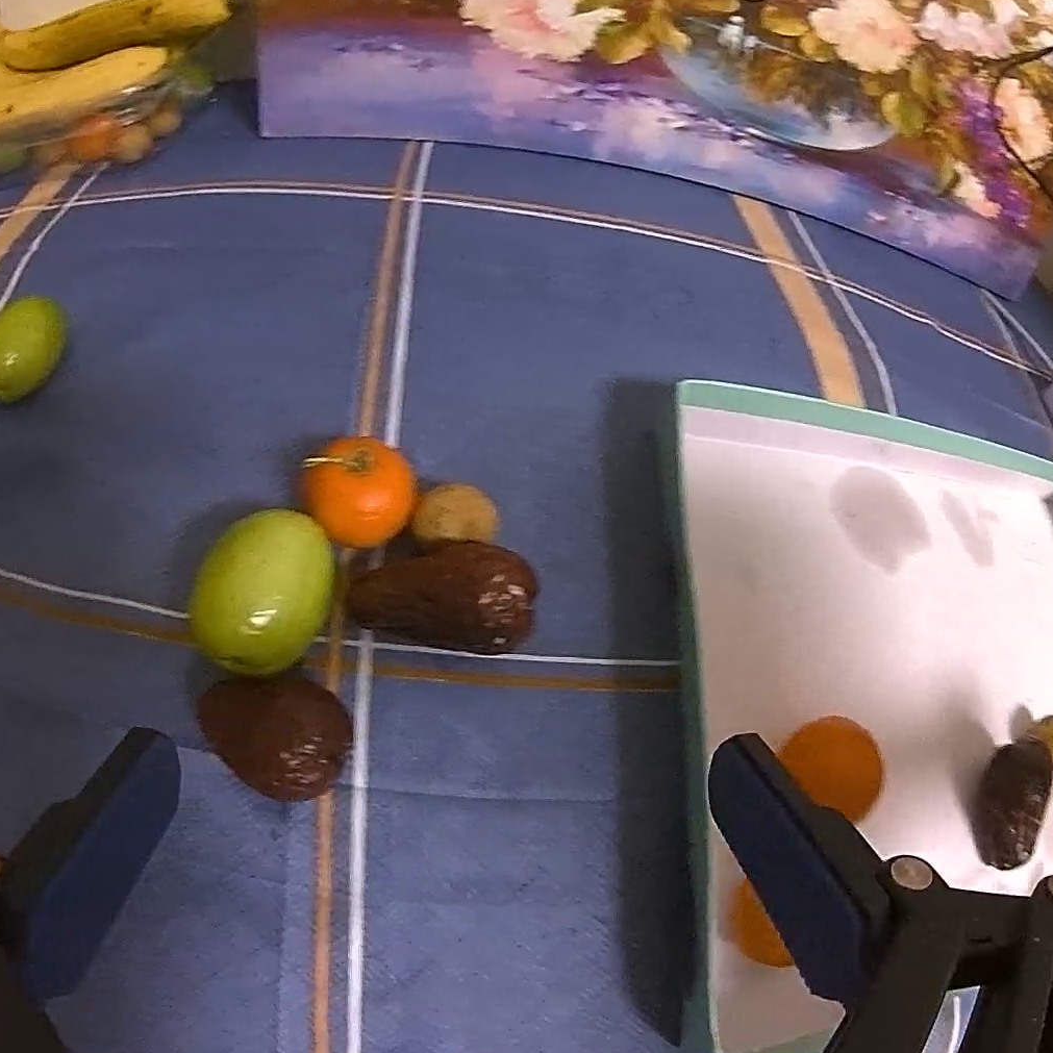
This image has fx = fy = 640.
**Question:** If I tell someone standing where the camera is to look right of the smooth round green fruit at <269, 571> to find the floral painting at <726, 58>, is that correct advice?
(a) yes
(b) no
**Answer:** (a)

**Question:** Moving the smooth round green fruit at <269, 571> only sideways to close the gap with the floral painting at <726, 58>, does it go left or right?
(a) right
(b) left
**Answer:** (a)

**Question:** In pixel coordinates where y counts downward from the top row, which of the smooth round green fruit at <269, 571> or the floral painting at <726, 58> has the smaller y value?
(a) the smooth round green fruit
(b) the floral painting
**Answer:** (b)

**Question:** If the two vertical halves of the frame changed places, would the part of the white square tray at <917, 581> be found to the left of the centre line?
(a) yes
(b) no
**Answer:** (a)

